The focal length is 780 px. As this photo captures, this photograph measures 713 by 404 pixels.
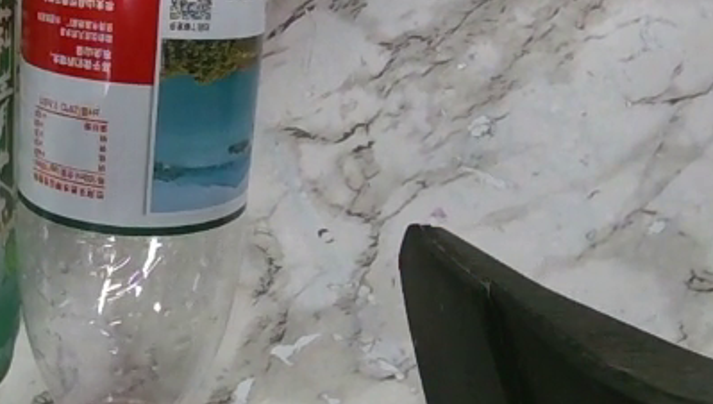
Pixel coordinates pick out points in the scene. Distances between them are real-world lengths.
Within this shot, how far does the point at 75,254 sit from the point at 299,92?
0.09m

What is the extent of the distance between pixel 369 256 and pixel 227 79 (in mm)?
103

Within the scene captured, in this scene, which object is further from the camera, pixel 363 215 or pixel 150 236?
pixel 363 215

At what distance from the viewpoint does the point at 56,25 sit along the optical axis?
16.7cm

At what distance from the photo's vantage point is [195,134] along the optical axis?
18.0 centimetres

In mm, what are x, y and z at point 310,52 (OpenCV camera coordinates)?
(-15, -46, 239)

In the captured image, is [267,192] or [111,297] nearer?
[111,297]

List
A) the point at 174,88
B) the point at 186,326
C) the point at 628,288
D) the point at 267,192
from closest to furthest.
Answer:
the point at 174,88, the point at 186,326, the point at 267,192, the point at 628,288

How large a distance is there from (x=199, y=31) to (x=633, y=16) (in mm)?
150

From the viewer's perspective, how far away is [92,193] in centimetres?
17.7

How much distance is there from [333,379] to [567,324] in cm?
18.8

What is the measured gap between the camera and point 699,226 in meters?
0.29

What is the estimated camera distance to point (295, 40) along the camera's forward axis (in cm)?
23.7

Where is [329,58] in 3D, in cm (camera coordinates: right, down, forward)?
(-0.9, -4.5, 24.1)

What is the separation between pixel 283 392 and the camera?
10.97 inches

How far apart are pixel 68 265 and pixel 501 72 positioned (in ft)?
0.48

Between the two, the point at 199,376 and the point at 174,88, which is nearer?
the point at 174,88

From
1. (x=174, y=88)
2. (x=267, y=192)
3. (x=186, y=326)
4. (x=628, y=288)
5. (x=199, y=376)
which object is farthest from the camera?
(x=628, y=288)

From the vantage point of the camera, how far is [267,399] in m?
0.28

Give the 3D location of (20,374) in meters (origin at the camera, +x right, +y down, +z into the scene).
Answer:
(-0.115, 0.060, 0.255)

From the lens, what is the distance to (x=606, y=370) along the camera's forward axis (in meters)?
0.09

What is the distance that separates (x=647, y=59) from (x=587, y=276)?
0.248 ft

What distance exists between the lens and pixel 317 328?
0.27 m
